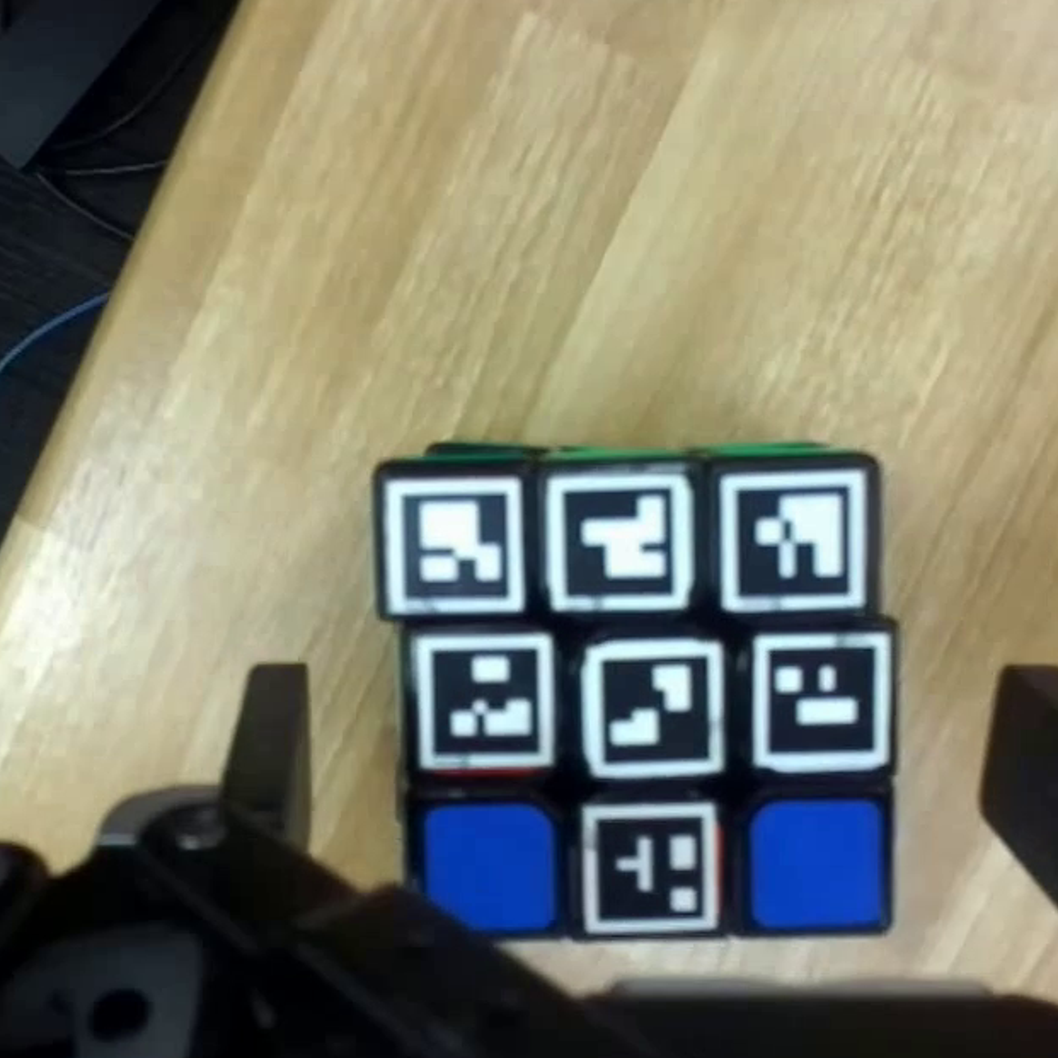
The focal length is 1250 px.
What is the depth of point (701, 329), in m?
0.188
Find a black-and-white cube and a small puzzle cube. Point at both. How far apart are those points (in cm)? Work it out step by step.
Black-and-white cube: pixel (651, 869), depth ≈ 14.1 cm
Small puzzle cube: pixel (629, 597), depth ≈ 13.9 cm
Offset in the image plane ≈ 3.1 cm
Depth offset = 14.1 − 13.9 = 0.2 cm
Straight-line distance = √(offset in the image plane² + depth offset²) = √(3.1² + 0.2²) = 3.1 cm
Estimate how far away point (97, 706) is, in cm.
20.0
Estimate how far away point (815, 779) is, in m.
0.139
